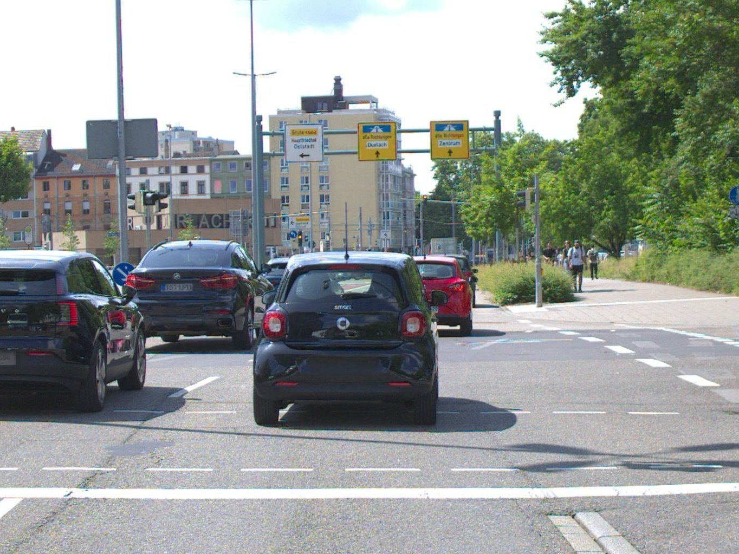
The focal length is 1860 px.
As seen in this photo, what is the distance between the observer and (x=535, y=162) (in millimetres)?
62394

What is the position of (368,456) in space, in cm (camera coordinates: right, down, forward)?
(-1, 136, 1418)

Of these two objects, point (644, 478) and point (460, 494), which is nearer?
point (460, 494)

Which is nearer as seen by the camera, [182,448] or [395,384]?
[182,448]

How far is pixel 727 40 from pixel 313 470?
4649 cm

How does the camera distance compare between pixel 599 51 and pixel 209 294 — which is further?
pixel 599 51

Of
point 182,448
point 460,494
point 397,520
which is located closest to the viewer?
point 397,520

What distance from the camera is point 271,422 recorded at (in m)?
16.2

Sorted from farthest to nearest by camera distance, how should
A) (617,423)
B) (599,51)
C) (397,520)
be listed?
(599,51)
(617,423)
(397,520)

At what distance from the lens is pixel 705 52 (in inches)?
2129

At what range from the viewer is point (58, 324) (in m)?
16.7

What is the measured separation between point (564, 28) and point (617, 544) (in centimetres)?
6388

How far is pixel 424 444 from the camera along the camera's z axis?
590 inches

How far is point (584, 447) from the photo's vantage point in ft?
48.8

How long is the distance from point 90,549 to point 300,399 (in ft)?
21.1

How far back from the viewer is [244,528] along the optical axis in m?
10.4

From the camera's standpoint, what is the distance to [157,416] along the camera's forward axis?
56.5 ft

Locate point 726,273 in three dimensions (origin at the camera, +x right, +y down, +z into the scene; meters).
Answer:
(10.60, -0.09, 55.38)

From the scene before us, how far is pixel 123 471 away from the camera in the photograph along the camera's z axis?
42.7 feet

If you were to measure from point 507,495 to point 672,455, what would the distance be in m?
2.87

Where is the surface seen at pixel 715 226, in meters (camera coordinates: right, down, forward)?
(11.20, -1.63, 60.35)

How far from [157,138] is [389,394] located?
3046cm

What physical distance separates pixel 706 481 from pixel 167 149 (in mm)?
34178
